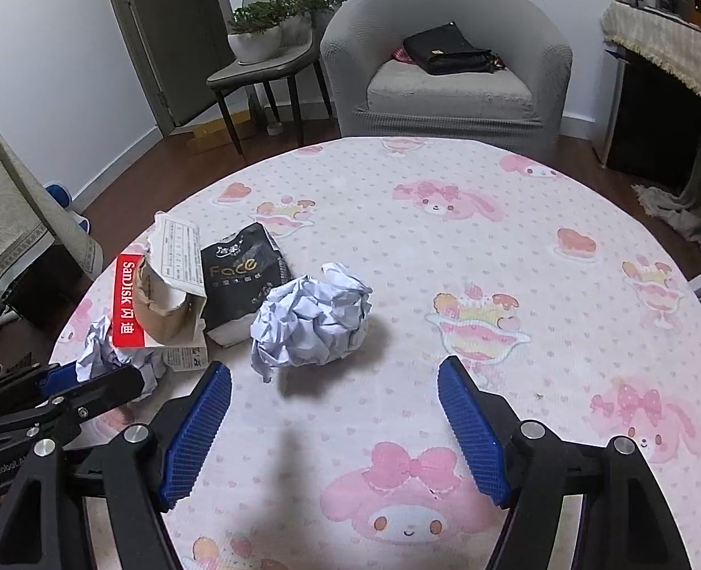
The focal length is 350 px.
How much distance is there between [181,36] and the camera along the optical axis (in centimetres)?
176.4

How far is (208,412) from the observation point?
0.313ft

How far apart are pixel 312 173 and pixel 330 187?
33 millimetres

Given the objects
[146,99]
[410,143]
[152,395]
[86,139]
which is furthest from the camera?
[146,99]

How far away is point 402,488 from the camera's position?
12.9cm

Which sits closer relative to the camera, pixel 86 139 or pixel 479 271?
pixel 479 271

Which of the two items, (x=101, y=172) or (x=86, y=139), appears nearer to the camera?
(x=86, y=139)

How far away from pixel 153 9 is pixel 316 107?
4.763 ft

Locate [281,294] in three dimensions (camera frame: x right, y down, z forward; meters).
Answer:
(-0.029, 0.004, 0.142)

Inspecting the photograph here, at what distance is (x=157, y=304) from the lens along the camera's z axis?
0.147 m

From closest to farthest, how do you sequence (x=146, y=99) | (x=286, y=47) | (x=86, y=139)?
(x=286, y=47)
(x=86, y=139)
(x=146, y=99)

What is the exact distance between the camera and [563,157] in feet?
3.797

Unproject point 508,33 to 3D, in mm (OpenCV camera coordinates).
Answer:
(525, -800, 811)

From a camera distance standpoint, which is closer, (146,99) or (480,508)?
(480,508)

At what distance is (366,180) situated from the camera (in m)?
0.276

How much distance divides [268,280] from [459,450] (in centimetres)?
13.5

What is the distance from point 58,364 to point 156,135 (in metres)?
2.370

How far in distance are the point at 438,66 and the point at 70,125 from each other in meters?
1.895

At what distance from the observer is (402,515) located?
12.1 cm

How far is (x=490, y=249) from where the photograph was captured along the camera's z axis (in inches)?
8.19

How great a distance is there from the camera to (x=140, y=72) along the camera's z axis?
5.318 feet

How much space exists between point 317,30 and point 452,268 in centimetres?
146.7

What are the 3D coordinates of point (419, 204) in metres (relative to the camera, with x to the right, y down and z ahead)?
(0.051, -0.058, 0.246)
